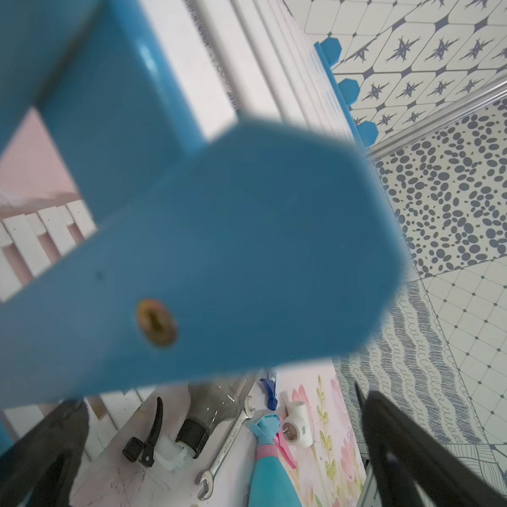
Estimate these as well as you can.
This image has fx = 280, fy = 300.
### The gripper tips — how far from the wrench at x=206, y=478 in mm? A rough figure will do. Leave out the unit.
326

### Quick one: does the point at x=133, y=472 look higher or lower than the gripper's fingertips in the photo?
lower

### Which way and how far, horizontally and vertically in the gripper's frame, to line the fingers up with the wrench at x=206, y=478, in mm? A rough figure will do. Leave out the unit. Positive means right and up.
-22, -300

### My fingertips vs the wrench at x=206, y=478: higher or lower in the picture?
higher

